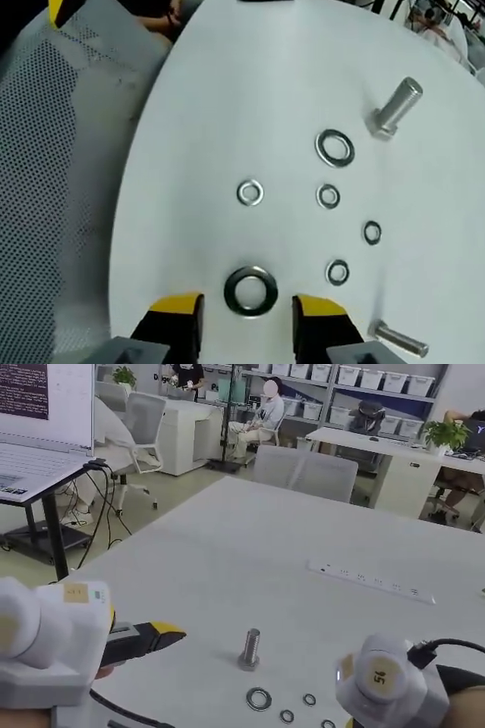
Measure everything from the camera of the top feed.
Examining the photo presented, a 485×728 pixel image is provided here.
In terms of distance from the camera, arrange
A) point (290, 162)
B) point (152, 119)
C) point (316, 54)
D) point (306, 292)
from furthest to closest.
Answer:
point (316, 54), point (152, 119), point (290, 162), point (306, 292)

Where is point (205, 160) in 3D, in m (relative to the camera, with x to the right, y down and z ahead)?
(-0.028, -0.017, 0.160)

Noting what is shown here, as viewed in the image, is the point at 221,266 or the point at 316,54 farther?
the point at 316,54

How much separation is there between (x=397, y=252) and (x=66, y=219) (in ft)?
0.912

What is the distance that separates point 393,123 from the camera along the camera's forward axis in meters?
0.144

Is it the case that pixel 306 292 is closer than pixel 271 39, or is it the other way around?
pixel 306 292

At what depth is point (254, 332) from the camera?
0.114m

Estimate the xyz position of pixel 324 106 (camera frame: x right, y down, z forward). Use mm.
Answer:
(76, -73, 176)

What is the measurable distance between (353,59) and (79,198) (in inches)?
13.35

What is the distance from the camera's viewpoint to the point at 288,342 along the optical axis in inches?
4.34

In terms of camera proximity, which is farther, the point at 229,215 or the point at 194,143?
the point at 194,143

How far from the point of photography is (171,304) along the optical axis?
8.2cm

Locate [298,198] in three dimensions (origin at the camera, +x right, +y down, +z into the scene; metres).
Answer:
(0.040, 0.012, 0.147)

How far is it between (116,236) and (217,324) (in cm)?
10.5

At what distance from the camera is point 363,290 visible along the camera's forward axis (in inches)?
4.74

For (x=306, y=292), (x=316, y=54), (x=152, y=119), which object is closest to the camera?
(x=306, y=292)

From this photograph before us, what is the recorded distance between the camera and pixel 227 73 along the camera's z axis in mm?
195

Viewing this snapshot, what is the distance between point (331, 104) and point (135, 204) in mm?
196

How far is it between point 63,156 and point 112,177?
0.185 ft

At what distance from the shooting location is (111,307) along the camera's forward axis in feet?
0.396

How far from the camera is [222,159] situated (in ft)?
0.524

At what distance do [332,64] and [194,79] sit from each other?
0.518ft

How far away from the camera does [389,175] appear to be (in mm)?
151
